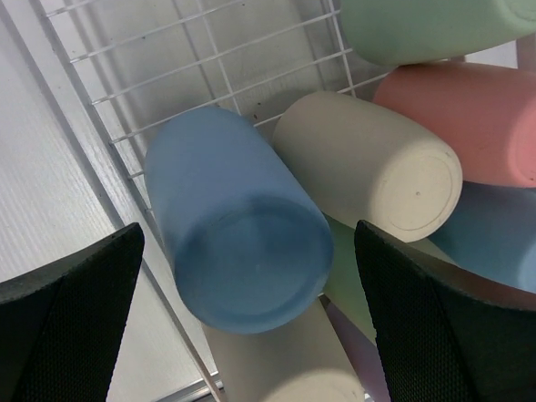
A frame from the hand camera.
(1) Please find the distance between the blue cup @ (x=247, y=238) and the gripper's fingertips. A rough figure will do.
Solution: That's about 1in.
